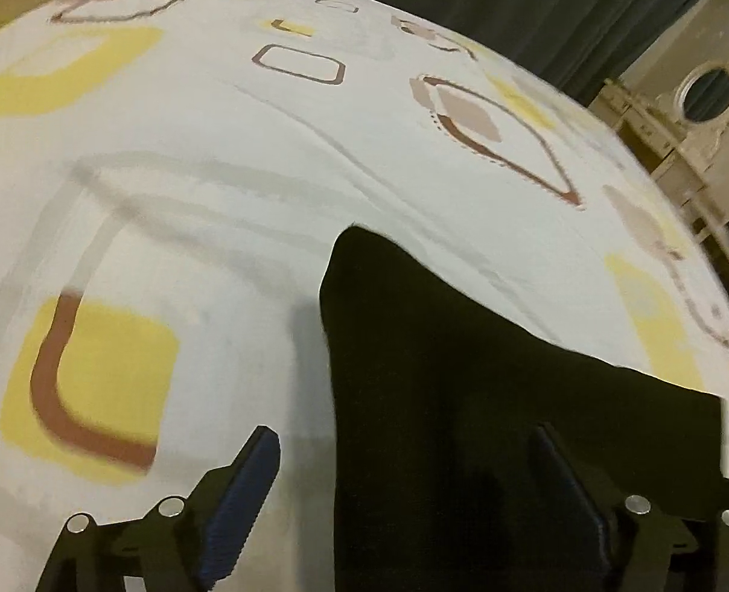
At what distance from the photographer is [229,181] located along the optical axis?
215mm

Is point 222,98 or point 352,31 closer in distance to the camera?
point 222,98

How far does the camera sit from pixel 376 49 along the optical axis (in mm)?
510

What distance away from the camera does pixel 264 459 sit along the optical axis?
102mm

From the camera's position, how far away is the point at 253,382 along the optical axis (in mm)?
150

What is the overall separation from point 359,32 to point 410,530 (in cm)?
72.7

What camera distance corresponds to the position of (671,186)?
5.387 ft

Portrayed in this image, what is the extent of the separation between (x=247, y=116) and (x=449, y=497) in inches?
11.55

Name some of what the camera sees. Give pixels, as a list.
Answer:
- black fabric pants (462,411)

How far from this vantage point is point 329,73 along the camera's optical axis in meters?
0.37

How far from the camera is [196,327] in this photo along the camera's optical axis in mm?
155

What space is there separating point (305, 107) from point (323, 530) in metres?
0.32

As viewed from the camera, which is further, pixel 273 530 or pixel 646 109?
pixel 646 109

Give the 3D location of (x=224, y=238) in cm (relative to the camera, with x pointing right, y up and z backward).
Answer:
(-7.6, 3.2, -18.9)

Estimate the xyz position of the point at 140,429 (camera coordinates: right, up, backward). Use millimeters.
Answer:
(-91, -50, -121)

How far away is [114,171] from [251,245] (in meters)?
0.12

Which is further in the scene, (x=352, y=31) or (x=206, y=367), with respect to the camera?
(x=352, y=31)

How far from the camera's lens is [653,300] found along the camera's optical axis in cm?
37.2
